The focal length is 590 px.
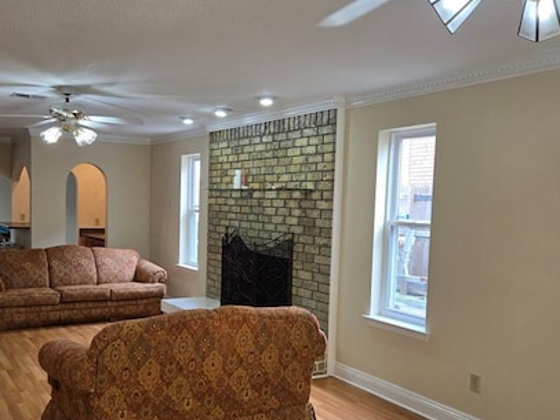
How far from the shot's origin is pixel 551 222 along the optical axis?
11.5 feet

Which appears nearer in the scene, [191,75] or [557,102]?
[557,102]

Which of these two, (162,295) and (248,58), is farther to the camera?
(162,295)

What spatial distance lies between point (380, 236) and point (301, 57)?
1699 millimetres

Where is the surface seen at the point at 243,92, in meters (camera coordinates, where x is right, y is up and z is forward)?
(-0.30, 0.94, 4.81)

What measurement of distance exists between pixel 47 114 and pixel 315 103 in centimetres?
282

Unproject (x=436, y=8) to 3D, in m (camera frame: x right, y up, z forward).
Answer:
(0.48, 0.62, 1.91)

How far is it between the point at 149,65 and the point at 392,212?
214 cm

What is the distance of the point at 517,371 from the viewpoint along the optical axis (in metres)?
3.64

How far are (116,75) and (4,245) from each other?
256 inches

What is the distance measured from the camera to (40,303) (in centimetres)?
623

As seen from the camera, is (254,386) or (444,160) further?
(444,160)

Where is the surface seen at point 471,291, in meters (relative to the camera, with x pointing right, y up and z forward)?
(1.24, -0.53, 3.93)

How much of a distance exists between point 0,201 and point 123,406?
12334 millimetres

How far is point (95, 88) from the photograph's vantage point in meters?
4.57

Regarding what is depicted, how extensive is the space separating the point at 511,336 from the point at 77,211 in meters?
8.64

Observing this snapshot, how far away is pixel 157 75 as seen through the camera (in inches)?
162

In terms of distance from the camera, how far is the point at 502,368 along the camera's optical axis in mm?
3724

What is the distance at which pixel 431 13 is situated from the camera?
109 inches

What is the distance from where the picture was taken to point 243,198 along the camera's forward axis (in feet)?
20.5

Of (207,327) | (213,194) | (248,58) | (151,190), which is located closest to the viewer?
(207,327)

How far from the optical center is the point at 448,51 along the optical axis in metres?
3.46

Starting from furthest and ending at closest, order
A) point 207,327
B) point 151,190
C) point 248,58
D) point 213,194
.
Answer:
point 151,190
point 213,194
point 248,58
point 207,327
